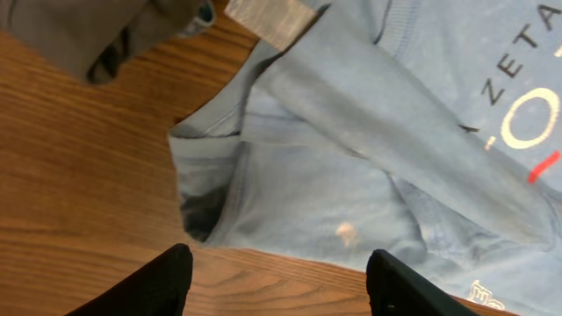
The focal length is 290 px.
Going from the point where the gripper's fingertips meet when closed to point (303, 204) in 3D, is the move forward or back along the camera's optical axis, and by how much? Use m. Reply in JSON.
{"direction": "forward", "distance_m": 0.098}

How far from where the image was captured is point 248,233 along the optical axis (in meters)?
0.196

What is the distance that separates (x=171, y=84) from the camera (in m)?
0.165

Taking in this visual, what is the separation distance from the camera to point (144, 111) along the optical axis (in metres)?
0.170

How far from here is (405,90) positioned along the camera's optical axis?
17.0 centimetres

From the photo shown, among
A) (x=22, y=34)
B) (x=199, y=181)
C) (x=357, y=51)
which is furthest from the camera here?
(x=199, y=181)

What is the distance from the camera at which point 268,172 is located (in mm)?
184

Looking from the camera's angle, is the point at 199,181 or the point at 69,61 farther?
the point at 199,181

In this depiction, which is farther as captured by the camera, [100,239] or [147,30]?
[100,239]

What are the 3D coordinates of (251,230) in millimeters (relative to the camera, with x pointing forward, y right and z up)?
(196, -21, -49)

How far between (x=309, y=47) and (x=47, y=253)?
8.95 inches

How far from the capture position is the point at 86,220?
0.193m

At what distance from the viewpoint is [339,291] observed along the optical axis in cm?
22.6

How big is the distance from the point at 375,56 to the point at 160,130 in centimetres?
13.5

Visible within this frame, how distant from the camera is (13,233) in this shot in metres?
0.194

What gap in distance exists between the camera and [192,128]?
17.3 centimetres

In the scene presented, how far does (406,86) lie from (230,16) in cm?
10.8

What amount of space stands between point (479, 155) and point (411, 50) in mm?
83

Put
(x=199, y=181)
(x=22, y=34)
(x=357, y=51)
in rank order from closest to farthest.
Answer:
(x=22, y=34) → (x=357, y=51) → (x=199, y=181)

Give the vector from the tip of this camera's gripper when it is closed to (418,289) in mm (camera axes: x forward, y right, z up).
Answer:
(-30, 32, 4)

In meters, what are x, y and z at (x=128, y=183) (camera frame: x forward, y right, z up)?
(0.185, -0.100, -0.016)

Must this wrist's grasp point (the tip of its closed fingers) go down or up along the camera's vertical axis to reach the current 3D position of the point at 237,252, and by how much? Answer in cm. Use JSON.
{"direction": "down", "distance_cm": 3.5}

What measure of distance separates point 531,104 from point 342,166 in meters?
0.124

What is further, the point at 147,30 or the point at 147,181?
the point at 147,181

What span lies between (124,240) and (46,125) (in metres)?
0.089

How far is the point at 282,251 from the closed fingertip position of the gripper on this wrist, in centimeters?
11.0

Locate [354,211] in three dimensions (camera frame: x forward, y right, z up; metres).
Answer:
(0.197, 0.050, -0.037)
